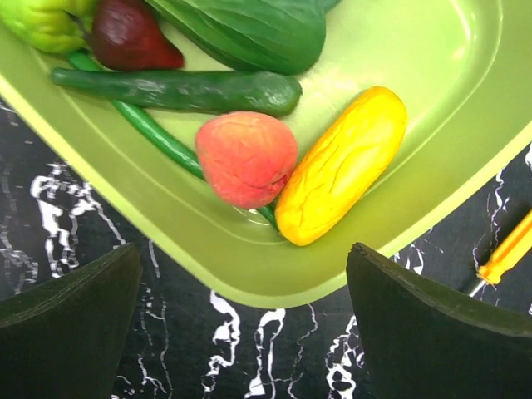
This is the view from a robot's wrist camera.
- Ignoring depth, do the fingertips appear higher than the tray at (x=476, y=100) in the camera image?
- No.
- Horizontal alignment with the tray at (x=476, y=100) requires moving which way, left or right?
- Right.
